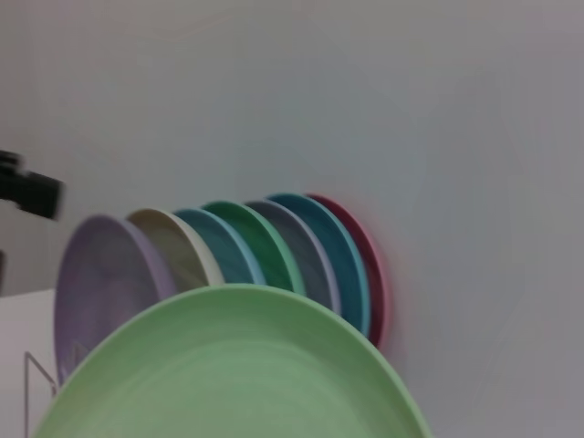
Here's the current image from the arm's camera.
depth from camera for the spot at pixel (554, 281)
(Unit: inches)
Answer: About 16.0 in.
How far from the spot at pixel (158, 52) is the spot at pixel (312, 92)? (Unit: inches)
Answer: About 11.4 in.
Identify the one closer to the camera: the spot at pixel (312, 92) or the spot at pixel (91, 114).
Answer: The spot at pixel (312, 92).
